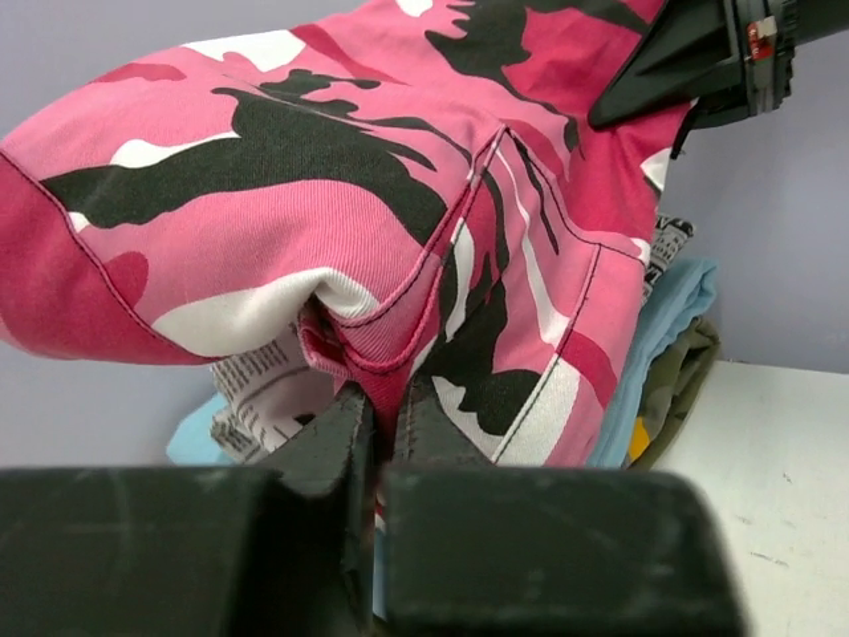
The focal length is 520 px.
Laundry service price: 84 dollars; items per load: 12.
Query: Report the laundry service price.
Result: 84 dollars
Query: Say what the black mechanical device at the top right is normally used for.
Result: Gripping and holding objects
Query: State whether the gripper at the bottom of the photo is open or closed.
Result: The gripper is closed on the fabric.
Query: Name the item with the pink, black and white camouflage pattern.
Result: A piece of fabric or clothing
